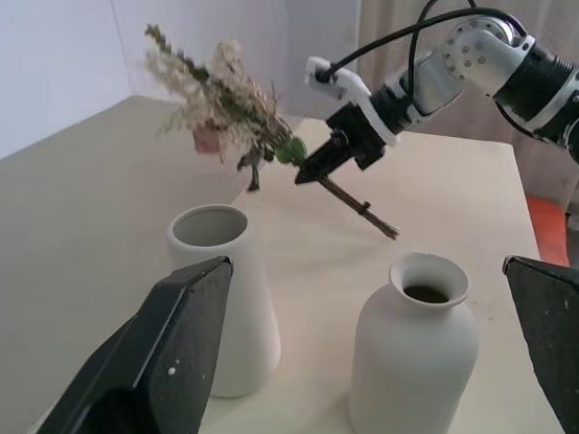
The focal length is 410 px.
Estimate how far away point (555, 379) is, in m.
0.081
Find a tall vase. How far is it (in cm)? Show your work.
Pixel: (417, 339)
Edges: (354, 350), (473, 364)
Apparent size = √((473 − 354)² + (364 − 350)²) = 120 px
Physical size ≈ 7.4 cm
Distance = focal length × physical size / apparent size = 410 × 7.4 / 120 = 25.3 cm
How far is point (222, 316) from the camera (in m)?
0.096
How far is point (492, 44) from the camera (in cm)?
34.7
